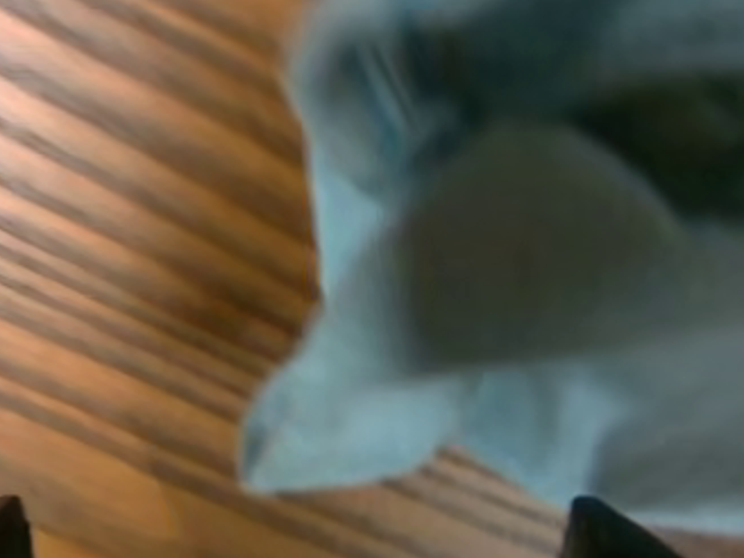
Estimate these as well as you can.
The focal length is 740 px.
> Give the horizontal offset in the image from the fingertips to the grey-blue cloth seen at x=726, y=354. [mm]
For the grey-blue cloth seen at x=726, y=354: 63 millimeters to the right.
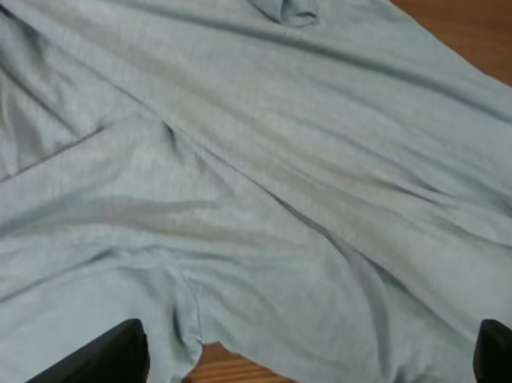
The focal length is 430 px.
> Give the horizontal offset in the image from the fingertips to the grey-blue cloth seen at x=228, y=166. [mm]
For the grey-blue cloth seen at x=228, y=166: 62 millimeters to the left.
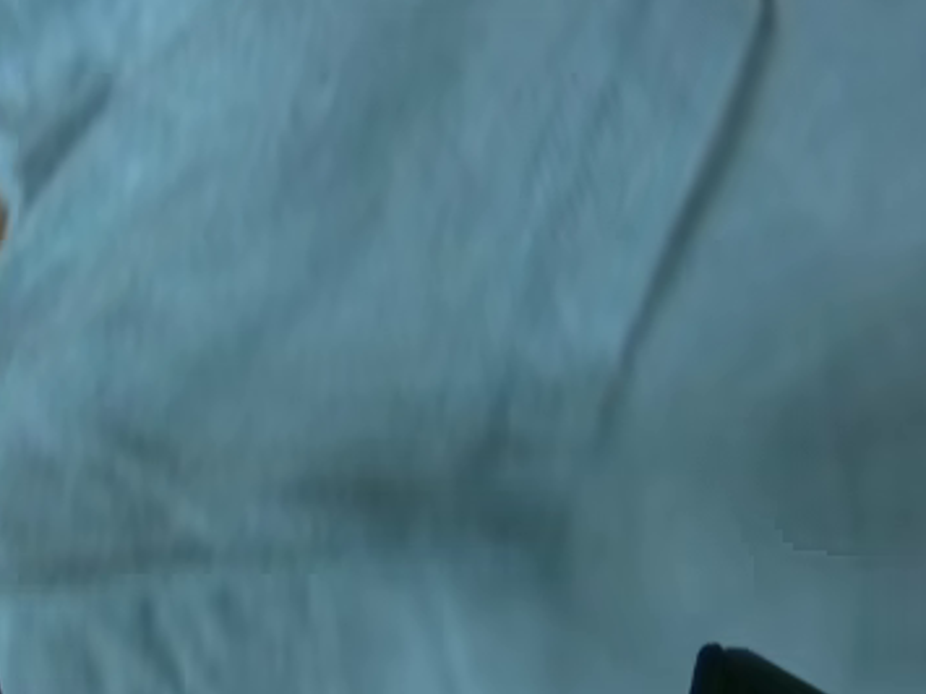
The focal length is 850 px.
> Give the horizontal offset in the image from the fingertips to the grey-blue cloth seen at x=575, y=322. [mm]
For the grey-blue cloth seen at x=575, y=322: 35 millimeters to the right.
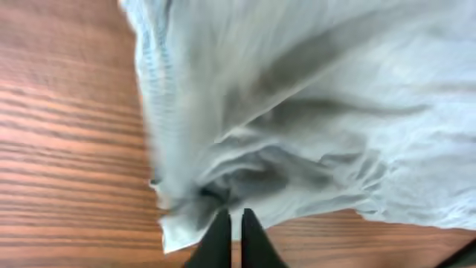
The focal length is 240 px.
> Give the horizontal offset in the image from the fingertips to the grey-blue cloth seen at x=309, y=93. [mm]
For the grey-blue cloth seen at x=309, y=93: 42 millimeters to the right.
